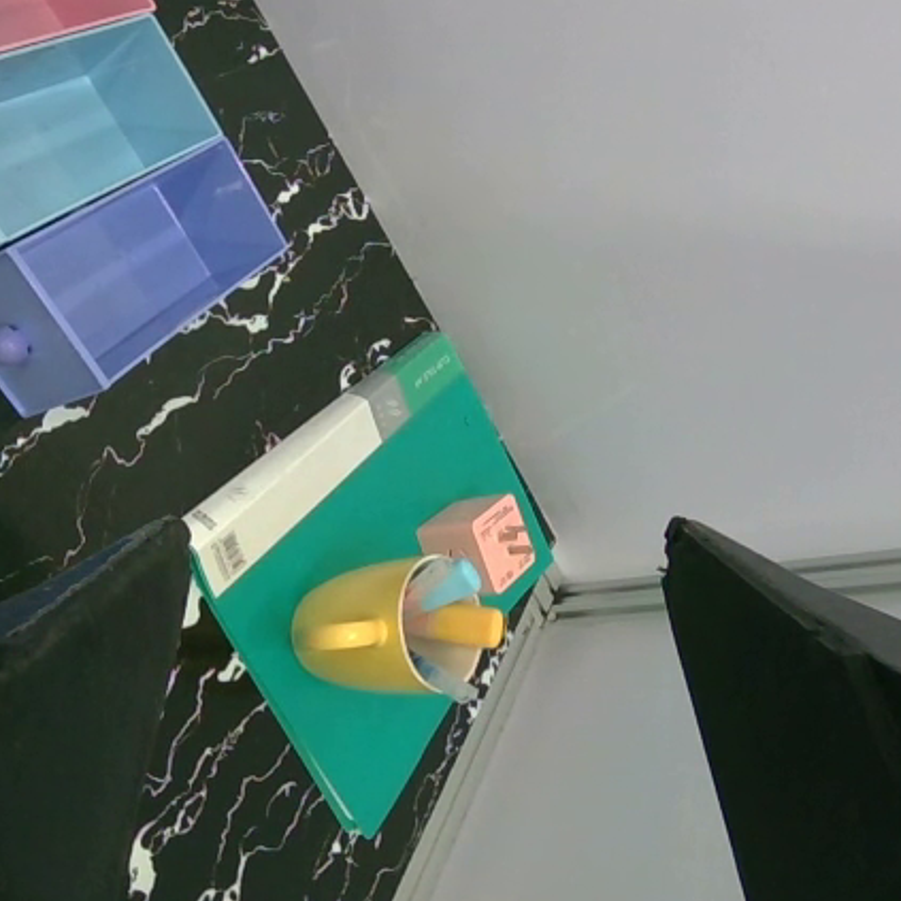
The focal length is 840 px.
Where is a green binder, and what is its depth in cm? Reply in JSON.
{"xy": [284, 493], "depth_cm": 54.3}
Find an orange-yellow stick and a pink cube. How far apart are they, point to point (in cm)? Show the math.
Orange-yellow stick: pixel (471, 627), depth ≈ 50.5 cm
Pink cube: pixel (482, 535), depth ≈ 61.7 cm
Gap in the image plane ≈ 4.3 cm
Depth gap = 61.7 − 50.5 = 11.2 cm
Distance = √(gap in the image plane² + depth gap²) = √(4.3² + 11.2²) = 12.0 cm
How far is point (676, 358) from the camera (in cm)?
66.2
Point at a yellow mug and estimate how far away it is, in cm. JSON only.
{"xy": [348, 635], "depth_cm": 44.8}
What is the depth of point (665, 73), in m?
0.55
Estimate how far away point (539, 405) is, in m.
0.75
